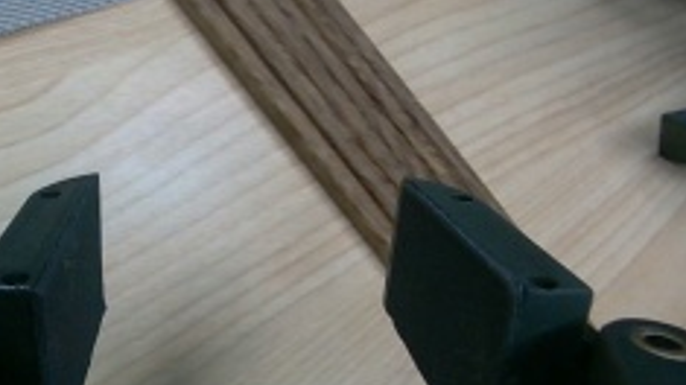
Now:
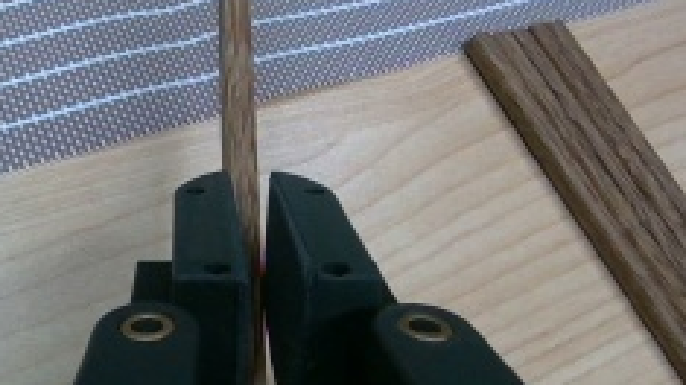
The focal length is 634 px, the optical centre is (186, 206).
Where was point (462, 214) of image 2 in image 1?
[197, 139]
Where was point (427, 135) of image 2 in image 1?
[160, 64]
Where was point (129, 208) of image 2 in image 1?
out of view
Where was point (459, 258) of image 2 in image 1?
[193, 184]
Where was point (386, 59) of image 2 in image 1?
out of view
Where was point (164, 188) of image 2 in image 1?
out of view
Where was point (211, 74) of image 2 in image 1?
out of view
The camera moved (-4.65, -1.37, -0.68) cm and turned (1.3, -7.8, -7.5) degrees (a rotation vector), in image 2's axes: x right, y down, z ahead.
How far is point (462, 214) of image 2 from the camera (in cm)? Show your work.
Same point in image 1: (197, 139)
Lens distortion: small
Without the rotation = (197, 139) rotated by (-1.3, 7.8, 7.5) degrees = (292, 160)
Parallax in x = 292 - 462 = -170 px
Pixels from centre = 292 - 186 = 106 px
Depth = (focal length * move right - pixels from centre * move ahead) / parallax = (634 * (-4.65) - 106 * (-0.68)) / (-170) = (-2948.1 - (-72.08)) / (-170) = -2876.02 / (-170) = 16.9 cm
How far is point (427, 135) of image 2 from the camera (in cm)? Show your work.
Same point in image 1: (160, 64)
Lens distortion: small
Without the rotation = (160, 64) rotated by (-1.3, 7.8, 7.5) degrees = (264, 82)
Parallax in x = 264 - 427 = -163 px
Pixels from centre = 264 - 186 = 78 px
Depth = (focal length * move right - pixels from centre * move ahead) / parallax = (634 * (-4.65) - 78 * (-0.68)) / (-163) = (-2948.1 - (-53.04)) / (-163) = -2895.06 / (-163) = 17.8 cm
